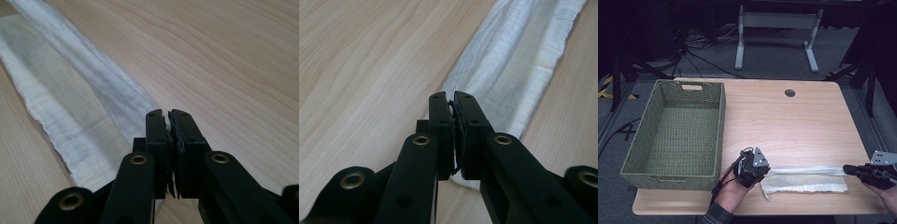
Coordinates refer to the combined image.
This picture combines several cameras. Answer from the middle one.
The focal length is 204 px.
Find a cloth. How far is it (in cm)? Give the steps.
Pixel: (512, 60)
Edges: (476, 33), (552, 71)
Size in pixels = √((552 − 476)² + (71 − 33)²) = 85 px
Real size ≈ 8.8 cm
Distance from the camera = focal length × real size / size in pixels = 204 × 8.8 / 85 = 21.1 cm
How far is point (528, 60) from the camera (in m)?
0.208
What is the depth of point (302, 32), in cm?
22.3
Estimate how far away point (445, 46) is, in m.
0.215
